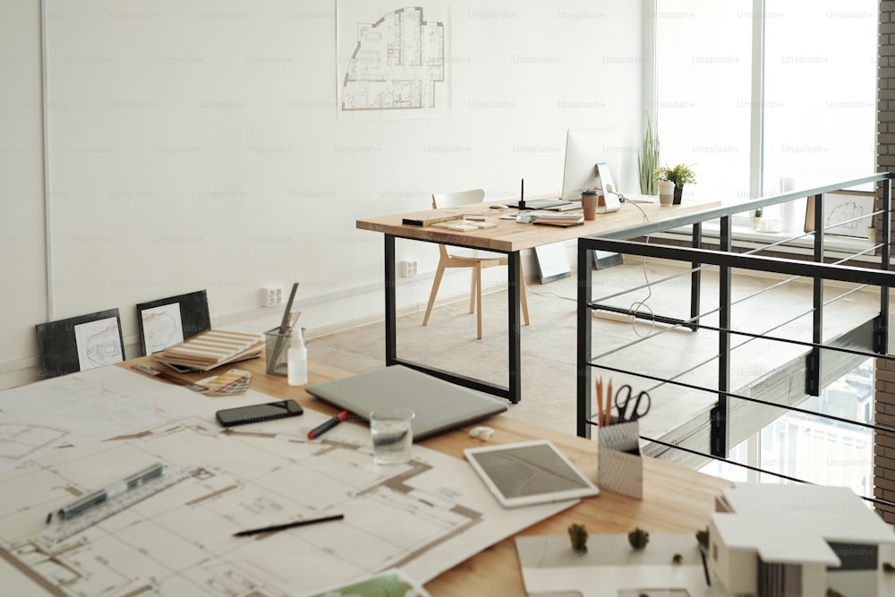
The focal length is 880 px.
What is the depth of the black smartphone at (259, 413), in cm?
177.4
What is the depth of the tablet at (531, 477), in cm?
149.0
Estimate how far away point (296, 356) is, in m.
1.988
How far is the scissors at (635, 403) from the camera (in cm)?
150.9
